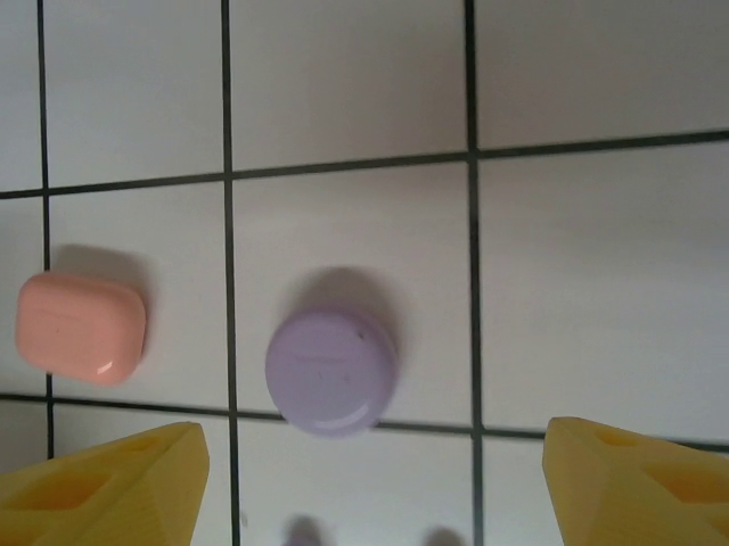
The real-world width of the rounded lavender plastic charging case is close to forty-eight millimetres.
